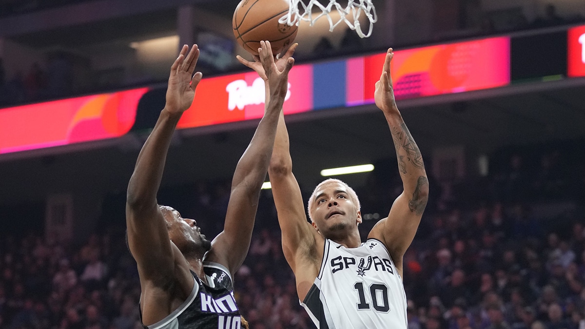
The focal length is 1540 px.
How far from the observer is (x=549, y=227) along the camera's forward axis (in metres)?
22.5

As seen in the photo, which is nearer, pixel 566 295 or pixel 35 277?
pixel 566 295

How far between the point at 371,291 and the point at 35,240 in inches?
1001

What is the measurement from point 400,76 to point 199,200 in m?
9.04

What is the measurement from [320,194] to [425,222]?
1615 centimetres

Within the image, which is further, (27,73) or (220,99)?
(27,73)

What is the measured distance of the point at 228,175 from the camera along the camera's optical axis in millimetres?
32375

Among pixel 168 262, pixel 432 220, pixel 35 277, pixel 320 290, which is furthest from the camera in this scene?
pixel 35 277

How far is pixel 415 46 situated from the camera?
22.0 m

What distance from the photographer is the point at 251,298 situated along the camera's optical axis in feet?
77.7

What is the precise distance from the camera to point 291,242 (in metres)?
8.20

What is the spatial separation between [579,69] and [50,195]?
18.5 m

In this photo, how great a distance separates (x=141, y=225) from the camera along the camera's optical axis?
17.7 ft

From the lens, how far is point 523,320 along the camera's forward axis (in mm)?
18266

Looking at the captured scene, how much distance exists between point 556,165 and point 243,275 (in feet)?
17.7

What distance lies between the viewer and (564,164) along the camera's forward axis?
25.3 m

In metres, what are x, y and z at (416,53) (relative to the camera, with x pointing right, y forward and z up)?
(1.75, 21.87, 1.57)

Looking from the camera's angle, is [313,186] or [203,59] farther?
[313,186]

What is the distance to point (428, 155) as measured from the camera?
29234mm

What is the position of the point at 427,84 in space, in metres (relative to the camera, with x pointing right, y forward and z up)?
(1.90, 21.77, 1.13)

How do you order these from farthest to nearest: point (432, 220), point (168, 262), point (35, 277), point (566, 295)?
1. point (35, 277)
2. point (432, 220)
3. point (566, 295)
4. point (168, 262)

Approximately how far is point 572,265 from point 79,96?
10.4 meters

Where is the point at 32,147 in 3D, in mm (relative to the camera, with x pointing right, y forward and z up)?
(-4623, 27406, 303)
